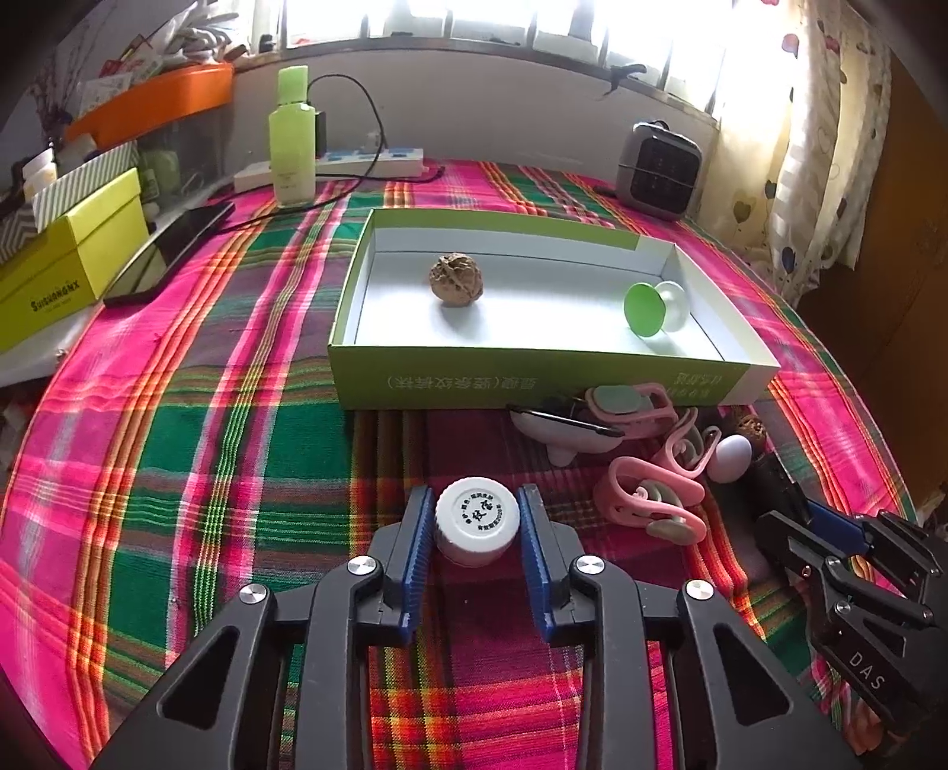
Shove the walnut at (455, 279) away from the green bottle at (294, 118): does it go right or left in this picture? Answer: Right.
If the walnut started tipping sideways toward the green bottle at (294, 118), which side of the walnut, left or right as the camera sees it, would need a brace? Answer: Left.
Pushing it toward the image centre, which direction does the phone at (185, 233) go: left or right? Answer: Right.
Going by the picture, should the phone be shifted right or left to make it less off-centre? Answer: Right.
